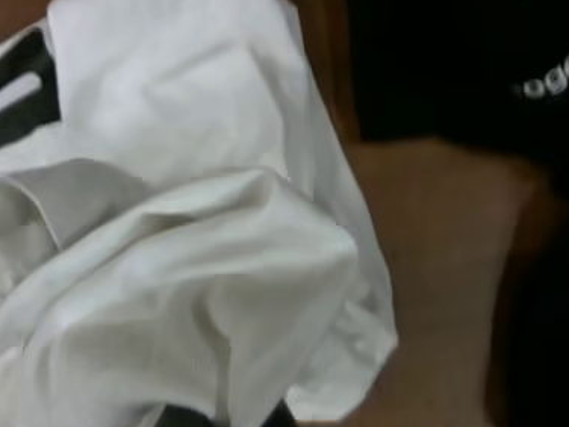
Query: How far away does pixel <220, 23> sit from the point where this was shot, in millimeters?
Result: 201 mm.
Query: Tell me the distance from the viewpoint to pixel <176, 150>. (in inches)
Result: 8 in.
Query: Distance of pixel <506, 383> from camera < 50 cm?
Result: Yes.
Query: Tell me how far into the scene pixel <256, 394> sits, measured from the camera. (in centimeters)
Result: 8 cm.
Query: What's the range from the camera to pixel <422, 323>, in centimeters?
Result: 23 cm.
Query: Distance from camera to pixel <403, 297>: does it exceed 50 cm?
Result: No.
